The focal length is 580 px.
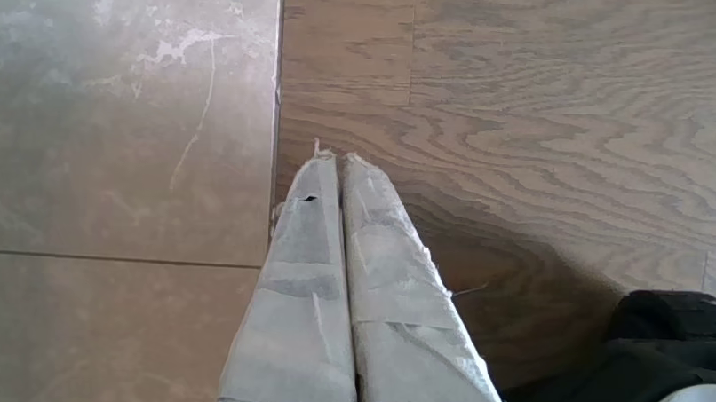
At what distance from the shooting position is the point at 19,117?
539 millimetres

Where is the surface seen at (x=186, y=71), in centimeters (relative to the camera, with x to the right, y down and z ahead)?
(-17.2, -13.0, 55.1)

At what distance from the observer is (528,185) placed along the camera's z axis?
23.34 inches

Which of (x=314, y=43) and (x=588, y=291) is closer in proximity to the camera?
(x=314, y=43)

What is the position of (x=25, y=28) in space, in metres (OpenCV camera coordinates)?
(-0.335, -0.174, 0.532)

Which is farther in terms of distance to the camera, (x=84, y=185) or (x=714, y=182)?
(x=714, y=182)

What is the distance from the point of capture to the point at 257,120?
0.562 m

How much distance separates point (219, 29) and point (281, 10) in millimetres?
64

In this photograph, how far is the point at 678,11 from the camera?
1.934ft

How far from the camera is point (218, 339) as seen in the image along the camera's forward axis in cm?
57.8

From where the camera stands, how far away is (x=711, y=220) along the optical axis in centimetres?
61.3

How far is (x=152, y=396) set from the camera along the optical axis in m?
0.577

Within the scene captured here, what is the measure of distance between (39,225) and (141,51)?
0.210 m

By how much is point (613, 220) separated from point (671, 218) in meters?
0.057

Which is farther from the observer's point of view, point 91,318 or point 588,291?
point 588,291

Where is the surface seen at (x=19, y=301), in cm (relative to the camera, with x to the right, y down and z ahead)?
(-35.7, 10.6, 55.5)

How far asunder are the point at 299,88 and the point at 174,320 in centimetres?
27.3

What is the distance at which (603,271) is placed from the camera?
609mm

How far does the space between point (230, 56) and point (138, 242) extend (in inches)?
8.38

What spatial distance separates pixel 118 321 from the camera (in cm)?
56.7

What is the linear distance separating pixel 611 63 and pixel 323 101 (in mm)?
284
